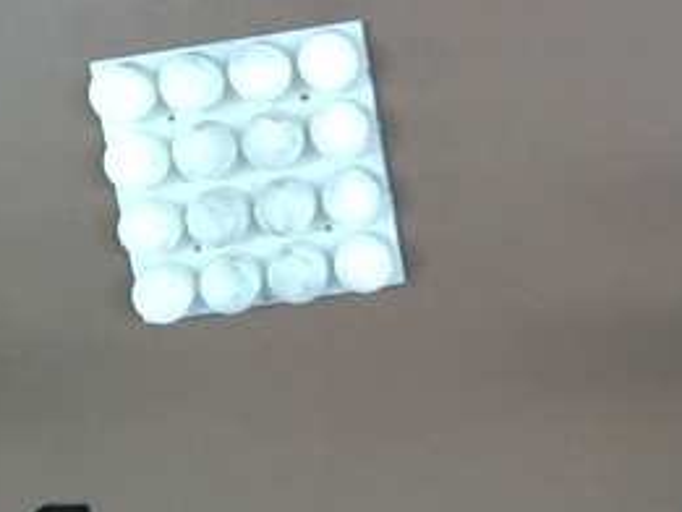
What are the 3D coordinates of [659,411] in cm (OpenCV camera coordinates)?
(16.0, 7.8, 49.9)

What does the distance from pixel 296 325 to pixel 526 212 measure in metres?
0.13

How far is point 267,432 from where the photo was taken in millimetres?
522

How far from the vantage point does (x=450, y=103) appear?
0.47 meters

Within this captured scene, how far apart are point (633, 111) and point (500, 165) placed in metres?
0.07

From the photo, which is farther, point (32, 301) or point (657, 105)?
point (32, 301)

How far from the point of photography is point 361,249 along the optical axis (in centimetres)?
48.5

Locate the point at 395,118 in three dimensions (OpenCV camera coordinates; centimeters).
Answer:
(2.7, -6.6, 48.0)

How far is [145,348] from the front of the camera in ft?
1.70

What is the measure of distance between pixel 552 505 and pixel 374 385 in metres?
0.11

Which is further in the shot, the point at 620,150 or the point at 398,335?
the point at 398,335

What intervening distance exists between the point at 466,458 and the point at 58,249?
0.23 m

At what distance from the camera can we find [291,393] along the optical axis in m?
0.52

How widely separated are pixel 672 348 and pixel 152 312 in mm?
254

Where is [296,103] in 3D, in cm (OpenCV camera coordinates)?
(-2.0, -7.3, 48.2)

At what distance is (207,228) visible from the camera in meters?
0.49

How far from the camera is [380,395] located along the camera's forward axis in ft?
1.68

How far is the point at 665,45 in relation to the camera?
1.500ft

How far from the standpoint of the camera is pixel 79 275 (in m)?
0.51

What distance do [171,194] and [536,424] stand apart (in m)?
0.21
